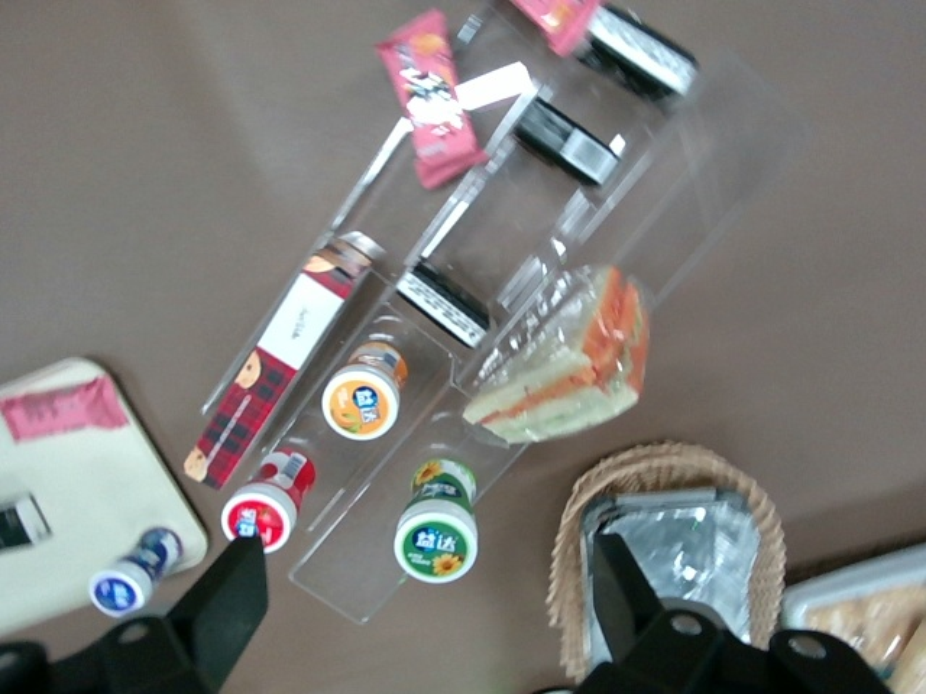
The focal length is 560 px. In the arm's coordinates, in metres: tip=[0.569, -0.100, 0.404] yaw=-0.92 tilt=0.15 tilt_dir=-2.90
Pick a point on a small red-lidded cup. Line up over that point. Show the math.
Small red-lidded cup: pixel (262, 509)
Going straight down, the gripper lands at: (479, 323)
Error right in the image ≈ -0.169 m
Error up in the image ≈ -0.141 m
Image right, in the arm's axes = (cos(yaw), sin(yaw)) = (cos(-0.92), sin(-0.92)) = (0.606, -0.796)
Image up, in the arm's axes = (-sin(yaw), cos(yaw)) = (0.796, 0.606)
Move = error right * image right + error up * image up = -0.169 * (0.606, -0.796) + (-0.141) * (0.796, 0.606) = (-0.215, 0.049) m
New position = tip + move = (0.569, -0.100) + (-0.215, 0.049) = (0.354, -0.051) m
Length of the move = sqrt((-0.215)^2 + 0.049^2) = 0.221 m
Lined up before moving (within 0.02 m)? 0.221 >= 0.02, so no
